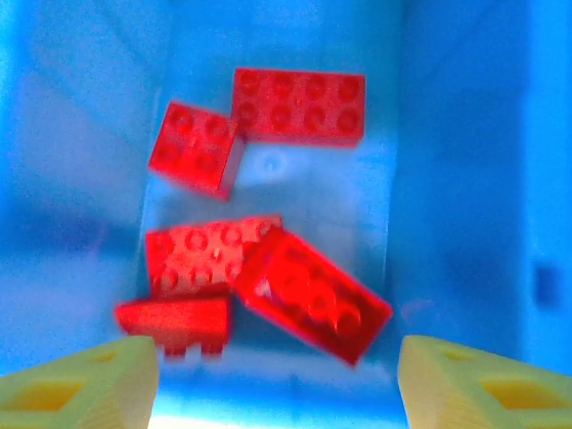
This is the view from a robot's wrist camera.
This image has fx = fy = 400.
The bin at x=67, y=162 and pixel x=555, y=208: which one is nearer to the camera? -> pixel x=555, y=208
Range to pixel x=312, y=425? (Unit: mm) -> 144 millimetres
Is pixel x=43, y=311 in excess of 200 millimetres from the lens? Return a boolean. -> false
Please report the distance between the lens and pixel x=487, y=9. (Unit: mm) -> 126 millimetres
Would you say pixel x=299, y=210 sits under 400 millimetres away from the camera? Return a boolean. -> true
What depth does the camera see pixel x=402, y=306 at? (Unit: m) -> 0.17 metres
